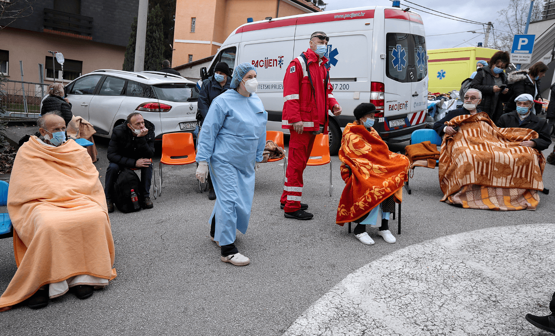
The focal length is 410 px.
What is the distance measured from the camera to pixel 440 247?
440 centimetres

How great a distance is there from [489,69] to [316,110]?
4104 millimetres

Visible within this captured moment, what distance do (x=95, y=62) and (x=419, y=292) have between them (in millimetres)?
23154

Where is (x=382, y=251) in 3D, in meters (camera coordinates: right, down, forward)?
(1.08, 0.87, 4.27)

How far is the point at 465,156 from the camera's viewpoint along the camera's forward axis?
5.90 m

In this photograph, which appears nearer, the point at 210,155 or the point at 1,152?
the point at 210,155

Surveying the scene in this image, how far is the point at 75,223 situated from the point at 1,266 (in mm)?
1123

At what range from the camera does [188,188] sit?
6.83 meters

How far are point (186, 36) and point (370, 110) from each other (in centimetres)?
2964

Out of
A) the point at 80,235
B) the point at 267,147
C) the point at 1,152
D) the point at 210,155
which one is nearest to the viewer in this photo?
the point at 80,235

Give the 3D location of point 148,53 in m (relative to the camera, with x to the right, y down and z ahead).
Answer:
(-7.80, -6.95, 25.08)

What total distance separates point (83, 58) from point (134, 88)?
53.1 ft

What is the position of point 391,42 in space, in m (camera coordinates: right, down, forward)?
(2.19, -2.41, 7.93)

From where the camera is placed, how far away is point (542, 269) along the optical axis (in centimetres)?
391

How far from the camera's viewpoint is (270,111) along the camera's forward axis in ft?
32.1

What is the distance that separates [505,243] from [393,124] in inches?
162

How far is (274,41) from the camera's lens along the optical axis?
9.41m

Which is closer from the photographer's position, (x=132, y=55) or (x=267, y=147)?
(x=267, y=147)

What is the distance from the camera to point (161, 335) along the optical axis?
2795 mm

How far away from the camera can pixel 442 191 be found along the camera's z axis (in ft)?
21.4

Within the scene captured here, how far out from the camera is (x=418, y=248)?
4.36 meters

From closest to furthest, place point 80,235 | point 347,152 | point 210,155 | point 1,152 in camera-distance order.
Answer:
point 80,235 < point 210,155 < point 347,152 < point 1,152

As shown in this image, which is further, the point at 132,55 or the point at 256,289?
the point at 132,55
